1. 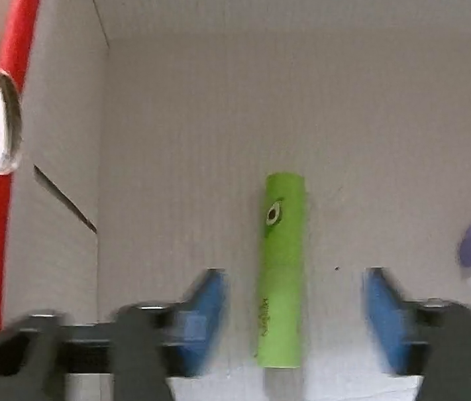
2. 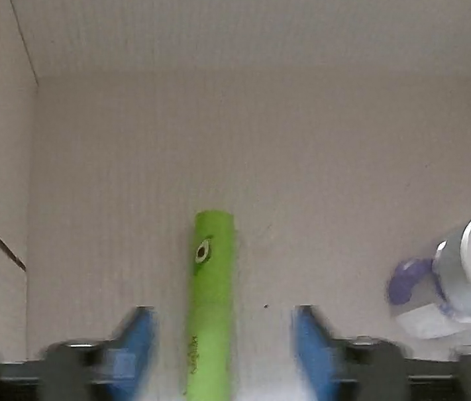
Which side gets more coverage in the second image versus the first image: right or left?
Right

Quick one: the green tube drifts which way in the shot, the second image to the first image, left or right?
Right

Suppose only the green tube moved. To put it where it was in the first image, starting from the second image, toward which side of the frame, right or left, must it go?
Right

